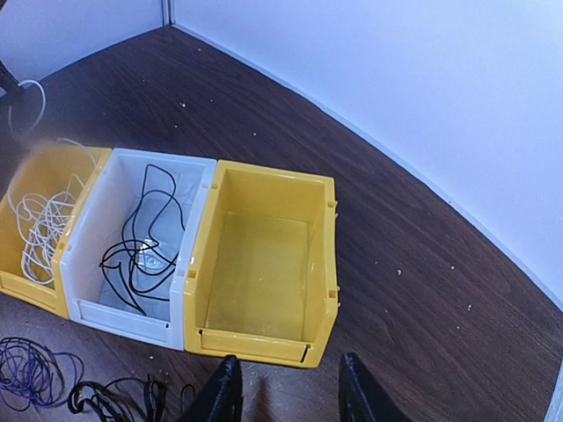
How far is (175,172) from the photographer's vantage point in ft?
0.973

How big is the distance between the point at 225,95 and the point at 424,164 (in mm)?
355

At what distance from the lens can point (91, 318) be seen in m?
0.224

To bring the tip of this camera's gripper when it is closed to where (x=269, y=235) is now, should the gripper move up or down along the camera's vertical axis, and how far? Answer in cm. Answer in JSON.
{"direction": "up", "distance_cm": 2.5}

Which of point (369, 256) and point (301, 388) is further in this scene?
point (369, 256)

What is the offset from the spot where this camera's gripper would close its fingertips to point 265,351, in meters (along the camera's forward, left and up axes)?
(0.143, 0.019, -0.067)

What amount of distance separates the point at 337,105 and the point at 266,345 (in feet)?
1.375

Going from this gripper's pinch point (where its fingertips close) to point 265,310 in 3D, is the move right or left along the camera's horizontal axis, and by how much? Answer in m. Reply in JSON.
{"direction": "left", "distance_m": 0.023}

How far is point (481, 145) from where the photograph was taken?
0.357 metres

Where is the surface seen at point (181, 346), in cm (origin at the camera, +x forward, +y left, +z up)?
(23.1, 9.1, -12.0)

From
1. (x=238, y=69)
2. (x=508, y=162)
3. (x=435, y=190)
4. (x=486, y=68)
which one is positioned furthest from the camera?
(x=238, y=69)

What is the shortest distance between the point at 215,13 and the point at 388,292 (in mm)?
654

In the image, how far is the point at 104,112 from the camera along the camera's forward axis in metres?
0.428

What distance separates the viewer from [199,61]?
0.545m

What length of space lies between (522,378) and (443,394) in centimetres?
14.2

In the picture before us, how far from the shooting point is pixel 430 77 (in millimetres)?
359

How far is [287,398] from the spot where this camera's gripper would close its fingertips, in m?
0.198

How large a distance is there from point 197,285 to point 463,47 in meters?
0.410

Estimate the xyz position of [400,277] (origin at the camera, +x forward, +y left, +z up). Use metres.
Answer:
(0.336, -0.138, -0.082)

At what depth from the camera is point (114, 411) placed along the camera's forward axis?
203mm

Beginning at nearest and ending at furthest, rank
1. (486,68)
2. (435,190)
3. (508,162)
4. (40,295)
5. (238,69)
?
1. (40,295)
2. (486,68)
3. (508,162)
4. (435,190)
5. (238,69)

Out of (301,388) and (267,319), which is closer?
(301,388)

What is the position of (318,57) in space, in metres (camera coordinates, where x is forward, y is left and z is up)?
(0.473, -0.056, 0.264)

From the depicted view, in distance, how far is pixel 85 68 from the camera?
50.5cm

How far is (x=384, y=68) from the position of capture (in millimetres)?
401

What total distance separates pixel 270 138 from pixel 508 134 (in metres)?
0.346

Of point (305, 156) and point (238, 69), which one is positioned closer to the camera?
point (305, 156)
